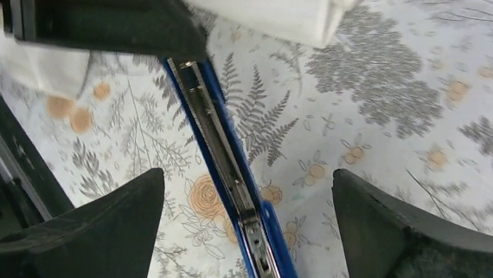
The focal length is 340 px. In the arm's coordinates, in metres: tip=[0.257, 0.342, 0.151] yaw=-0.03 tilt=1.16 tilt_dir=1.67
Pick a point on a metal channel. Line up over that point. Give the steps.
Metal channel: pixel (188, 74)
Going straight down, the gripper lands at: (298, 202)
Error right in the image: about -0.038 m
Error up in the image: about 0.060 m
Image right, in the arm's axes = (cos(yaw), sin(yaw)) = (cos(-0.03), sin(-0.03)) = (1.000, -0.030)
Image up, in the arm's axes = (-sin(yaw), cos(yaw)) = (0.030, 1.000)
Move = error right * image right + error up * image up = -0.038 * (1.000, -0.030) + 0.060 * (0.030, 1.000) = (-0.036, 0.061) m
New position = tip + move = (0.257, 0.342) + (-0.036, 0.061) = (0.221, 0.403) m
Distance to move = sqrt((-0.036)^2 + 0.061^2) = 0.071 m
Lined up to begin with (within 0.02 m)? 0.071 >= 0.02, so no
